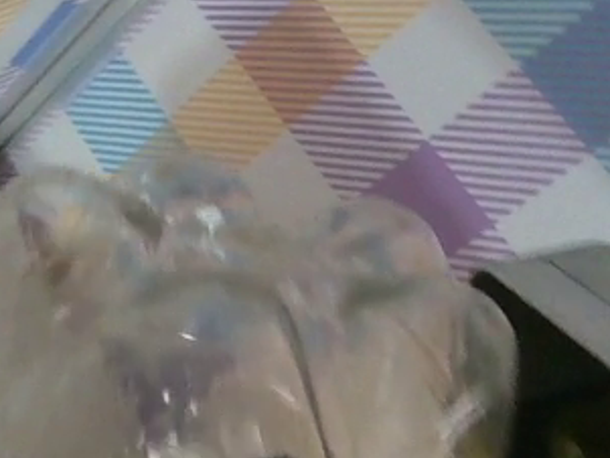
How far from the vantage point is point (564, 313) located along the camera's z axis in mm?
118

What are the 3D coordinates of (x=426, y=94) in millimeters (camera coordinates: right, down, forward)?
(97, -109, 671)

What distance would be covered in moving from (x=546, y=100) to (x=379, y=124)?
130mm

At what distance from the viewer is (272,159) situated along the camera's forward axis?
2.362 ft

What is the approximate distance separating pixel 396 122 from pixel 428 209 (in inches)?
3.06

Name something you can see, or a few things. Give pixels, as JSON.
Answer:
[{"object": "clear bottle", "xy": [205, 434]}]

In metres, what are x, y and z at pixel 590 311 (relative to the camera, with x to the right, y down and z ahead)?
(0.040, 0.012, 0.116)

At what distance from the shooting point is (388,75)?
68.3cm

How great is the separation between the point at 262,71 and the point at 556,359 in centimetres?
63.2

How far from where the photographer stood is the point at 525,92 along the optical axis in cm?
64.4

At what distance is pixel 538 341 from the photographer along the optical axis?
0.12 meters

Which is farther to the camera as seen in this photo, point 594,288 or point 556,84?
point 556,84

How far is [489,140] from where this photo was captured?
2.142ft

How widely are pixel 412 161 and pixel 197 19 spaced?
24.6cm

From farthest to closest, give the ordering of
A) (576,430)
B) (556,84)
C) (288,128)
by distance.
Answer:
(288,128) > (556,84) > (576,430)

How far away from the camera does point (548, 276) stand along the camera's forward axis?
125 mm

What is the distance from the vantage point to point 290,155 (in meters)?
0.71

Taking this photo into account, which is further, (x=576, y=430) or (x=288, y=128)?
(x=288, y=128)
